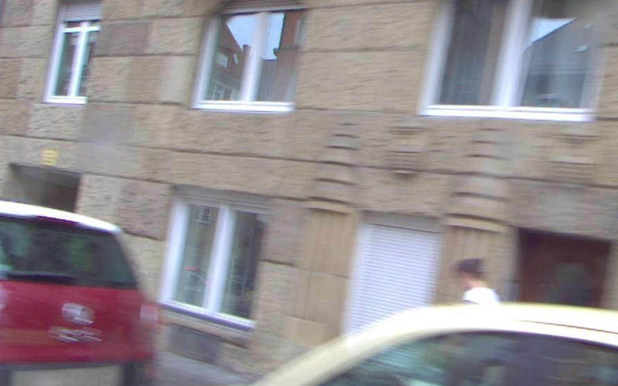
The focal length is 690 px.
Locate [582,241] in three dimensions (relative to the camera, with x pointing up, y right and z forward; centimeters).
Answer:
(-44, 272, 651)

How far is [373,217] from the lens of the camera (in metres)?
7.94

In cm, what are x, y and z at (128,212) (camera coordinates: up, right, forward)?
(-31, -255, 1061)

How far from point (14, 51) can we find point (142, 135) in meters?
4.17

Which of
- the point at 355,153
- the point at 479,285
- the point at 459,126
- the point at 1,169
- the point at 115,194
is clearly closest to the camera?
the point at 479,285

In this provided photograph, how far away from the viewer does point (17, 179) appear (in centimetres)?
1312

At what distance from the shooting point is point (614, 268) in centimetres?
630

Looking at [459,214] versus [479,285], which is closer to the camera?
[479,285]

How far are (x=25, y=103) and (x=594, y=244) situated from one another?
33.2 feet

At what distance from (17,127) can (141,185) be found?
360cm

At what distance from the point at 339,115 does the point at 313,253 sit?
5.29ft

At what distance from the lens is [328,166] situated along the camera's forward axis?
8.09 m

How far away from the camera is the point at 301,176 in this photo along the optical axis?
853 centimetres

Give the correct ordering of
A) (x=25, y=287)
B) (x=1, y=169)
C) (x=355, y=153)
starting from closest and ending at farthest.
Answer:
(x=25, y=287)
(x=355, y=153)
(x=1, y=169)

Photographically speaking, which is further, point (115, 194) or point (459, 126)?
point (115, 194)

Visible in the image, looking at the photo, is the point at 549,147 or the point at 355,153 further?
the point at 355,153

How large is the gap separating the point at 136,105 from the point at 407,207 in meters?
5.15

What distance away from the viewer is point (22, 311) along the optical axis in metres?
4.24

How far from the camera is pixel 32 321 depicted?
14.0 ft

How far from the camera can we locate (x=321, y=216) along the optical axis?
315 inches

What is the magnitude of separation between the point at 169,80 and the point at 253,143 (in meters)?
2.07

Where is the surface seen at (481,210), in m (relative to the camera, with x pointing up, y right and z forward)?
(-0.16, 1.72, 6.69)

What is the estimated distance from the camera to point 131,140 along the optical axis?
35.6 ft
